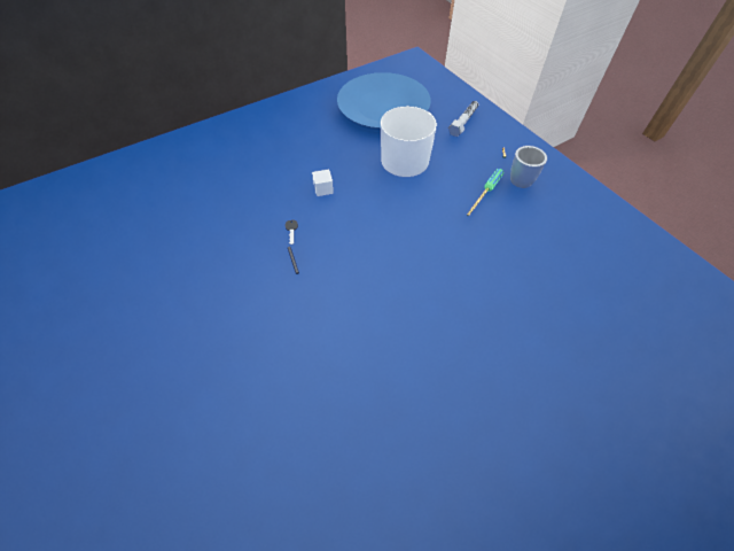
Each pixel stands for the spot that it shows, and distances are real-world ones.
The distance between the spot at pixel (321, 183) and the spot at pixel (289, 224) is 3.4 inches.
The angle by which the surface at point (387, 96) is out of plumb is 90 deg.
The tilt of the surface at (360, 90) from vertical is 69 deg.
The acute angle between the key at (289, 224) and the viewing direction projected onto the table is 6 deg.
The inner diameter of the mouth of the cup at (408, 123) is 3.5 inches.
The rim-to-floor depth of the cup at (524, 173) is 2.0 inches.
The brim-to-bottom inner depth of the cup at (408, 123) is 2.8 inches.
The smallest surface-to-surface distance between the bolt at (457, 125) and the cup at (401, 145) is 2.7 inches.
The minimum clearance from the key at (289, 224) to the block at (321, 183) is 2.5 inches.
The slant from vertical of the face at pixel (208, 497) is 90 deg.
